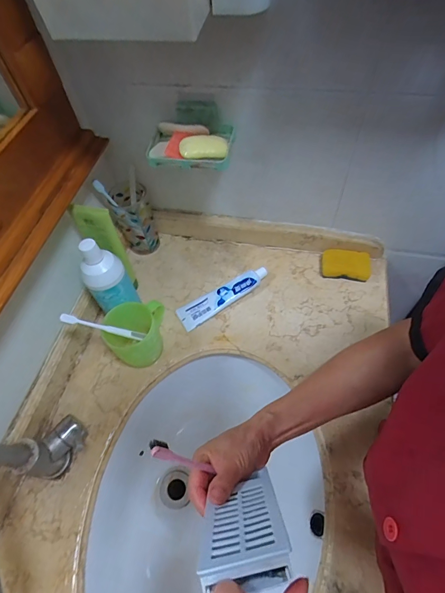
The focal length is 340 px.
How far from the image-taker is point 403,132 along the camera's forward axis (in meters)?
0.51

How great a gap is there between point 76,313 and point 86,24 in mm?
443

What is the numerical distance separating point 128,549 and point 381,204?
74.3cm

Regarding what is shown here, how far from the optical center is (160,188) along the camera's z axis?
0.70 m

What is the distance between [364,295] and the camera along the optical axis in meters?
0.67

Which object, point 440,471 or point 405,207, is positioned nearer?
point 440,471

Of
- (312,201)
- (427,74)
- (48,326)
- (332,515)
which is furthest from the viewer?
(312,201)

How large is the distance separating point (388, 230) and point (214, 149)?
37.9cm

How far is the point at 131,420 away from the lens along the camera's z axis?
65.5 cm

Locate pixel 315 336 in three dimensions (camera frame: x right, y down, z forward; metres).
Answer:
(0.171, 0.074, 0.628)

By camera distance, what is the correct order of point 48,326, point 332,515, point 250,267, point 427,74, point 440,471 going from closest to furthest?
point 440,471, point 427,74, point 332,515, point 48,326, point 250,267

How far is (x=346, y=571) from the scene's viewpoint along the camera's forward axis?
17.34 inches

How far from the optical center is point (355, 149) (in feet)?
1.81

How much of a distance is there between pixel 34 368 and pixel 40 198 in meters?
0.27

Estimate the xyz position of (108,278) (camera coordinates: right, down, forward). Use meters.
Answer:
(-0.182, -0.028, 0.543)

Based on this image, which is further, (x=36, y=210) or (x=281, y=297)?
(x=281, y=297)

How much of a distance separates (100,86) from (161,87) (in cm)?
10.8

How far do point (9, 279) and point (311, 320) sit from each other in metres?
0.49

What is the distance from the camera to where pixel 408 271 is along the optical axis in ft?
2.48

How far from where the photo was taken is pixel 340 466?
0.51 metres

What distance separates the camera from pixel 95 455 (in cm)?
54.0

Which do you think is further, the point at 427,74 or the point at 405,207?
the point at 405,207

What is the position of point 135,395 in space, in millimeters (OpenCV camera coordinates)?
(-151, 172, 591)
